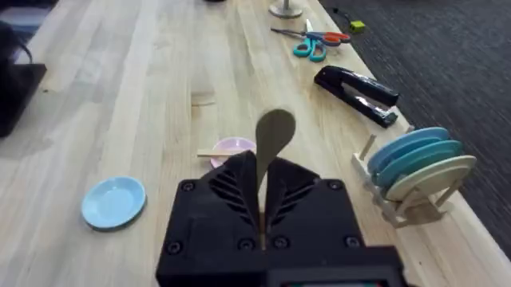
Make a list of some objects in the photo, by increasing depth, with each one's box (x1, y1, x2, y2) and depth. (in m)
blue plate: [373, 140, 461, 191]; 0.350 m
blue plate: [372, 137, 442, 175]; 0.363 m
wooden stick: [395, 187, 420, 216]; 0.372 m
wooden stick: [435, 179, 462, 207]; 0.376 m
blue plate: [367, 127, 449, 174]; 0.379 m
light blue plate: [81, 177, 146, 229]; 0.394 m
wooden stick: [196, 148, 256, 157]; 0.450 m
pink plate: [211, 137, 256, 168]; 0.480 m
black stapler: [315, 65, 399, 128]; 0.592 m
orange scissors: [271, 28, 351, 46]; 0.705 m
yellow-green cube: [350, 21, 365, 33]; 2.650 m

